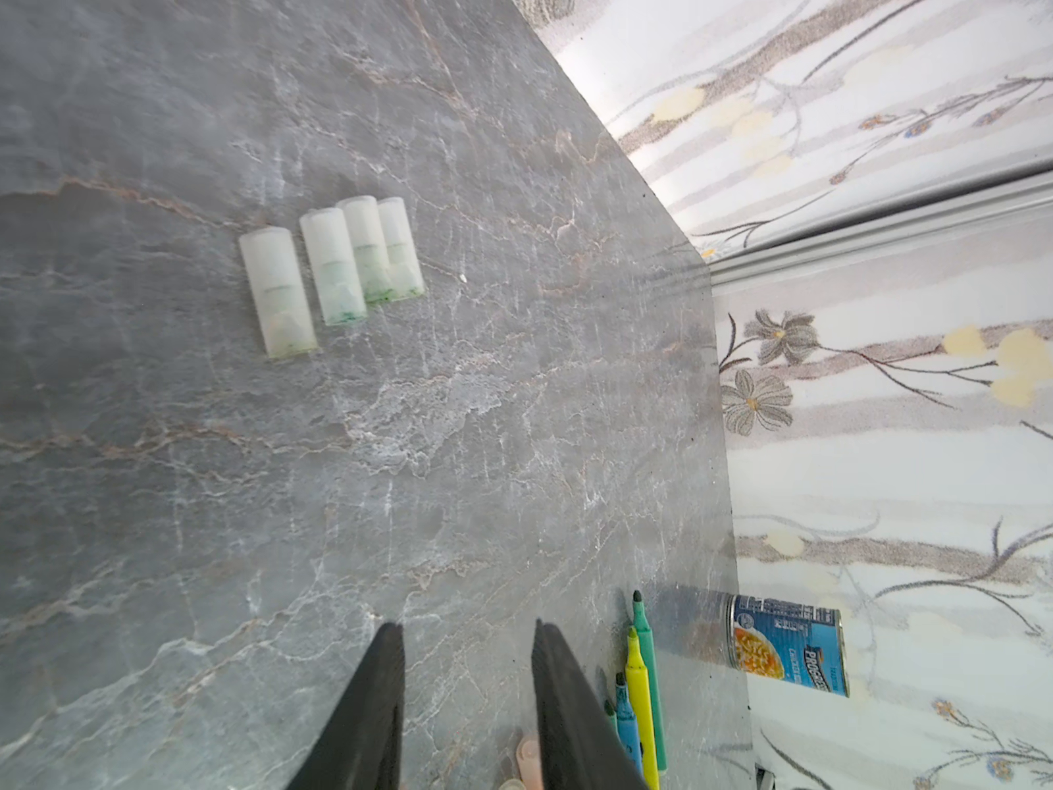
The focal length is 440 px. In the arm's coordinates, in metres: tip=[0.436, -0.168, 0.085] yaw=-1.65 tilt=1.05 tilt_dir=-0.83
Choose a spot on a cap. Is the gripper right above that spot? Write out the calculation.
Cap: pixel (359, 209)
Where the gripper would land: (289, 597)
Gap right in the image ≈ 0.007 m
Gap up in the image ≈ 0.125 m
Image right, in the arm's axes = (cos(yaw), sin(yaw)) = (cos(-1.65), sin(-1.65)) = (-0.079, -0.997)
Image up, in the arm's axes = (-sin(yaw), cos(yaw)) = (0.997, -0.079)
Move = gap right × image right + gap up × image up = 0.007 × (-0.079, -0.997) + 0.125 × (0.997, -0.079) = (0.124, -0.017) m
New position = tip + move = (0.436, -0.168) + (0.124, -0.017) = (0.560, -0.185) m
Distance to move = √(0.124² + (-0.017)²) = 0.125 m
Lined up (within 0.02 m)? 0.125 ≥ 0.02, so no
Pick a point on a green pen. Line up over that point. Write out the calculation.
Green pen: pixel (640, 610)
Where the gripper would land: (289, 597)
Gap right in the image ≈ 0.275 m
Gap up in the image ≈ -0.049 m
Image right, in the arm's axes = (cos(yaw), sin(yaw)) = (cos(-1.65), sin(-1.65)) = (-0.079, -0.997)
Image up, in the arm's axes = (-sin(yaw), cos(yaw)) = (0.997, -0.079)
Move = gap right × image right + gap up × image up = 0.275 × (-0.079, -0.997) + (-0.049) × (0.997, -0.079) = (-0.071, -0.270) m
New position = tip + move = (0.436, -0.168) + (-0.071, -0.270) = (0.365, -0.438) m
Distance to move = √((-0.071)² + (-0.270)²) = 0.279 m
Lined up to begin with (within 0.02 m)? 0.279 ≥ 0.02, so no
